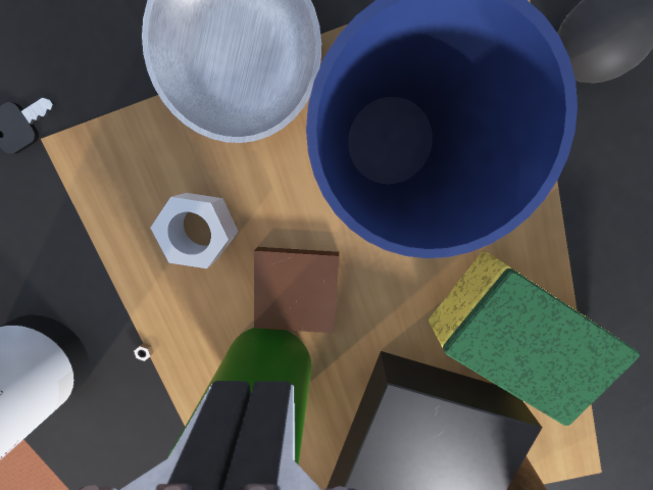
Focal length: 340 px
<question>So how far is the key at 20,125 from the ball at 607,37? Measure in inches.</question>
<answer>About 11.9 in.</answer>
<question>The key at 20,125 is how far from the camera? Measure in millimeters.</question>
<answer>About 200 mm.</answer>
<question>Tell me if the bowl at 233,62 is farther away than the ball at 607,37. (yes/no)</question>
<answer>Yes.</answer>
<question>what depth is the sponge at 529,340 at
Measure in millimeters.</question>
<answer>About 183 mm.</answer>
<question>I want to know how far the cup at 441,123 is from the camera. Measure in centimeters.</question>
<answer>About 17.5 cm.</answer>
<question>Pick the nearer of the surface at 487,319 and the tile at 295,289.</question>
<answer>The surface at 487,319.</answer>
